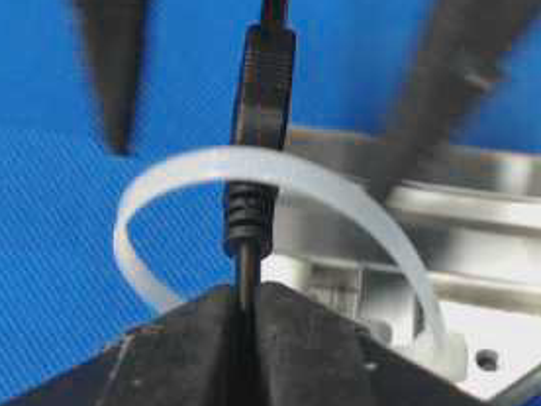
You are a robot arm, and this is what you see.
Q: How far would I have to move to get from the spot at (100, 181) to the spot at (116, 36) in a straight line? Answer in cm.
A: 8.9 cm
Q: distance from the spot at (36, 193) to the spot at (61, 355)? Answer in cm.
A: 3.7 cm
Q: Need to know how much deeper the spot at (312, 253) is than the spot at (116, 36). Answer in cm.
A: 4.3 cm
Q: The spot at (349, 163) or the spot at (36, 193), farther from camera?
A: the spot at (36, 193)
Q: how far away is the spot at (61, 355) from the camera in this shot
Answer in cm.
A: 23.0 cm
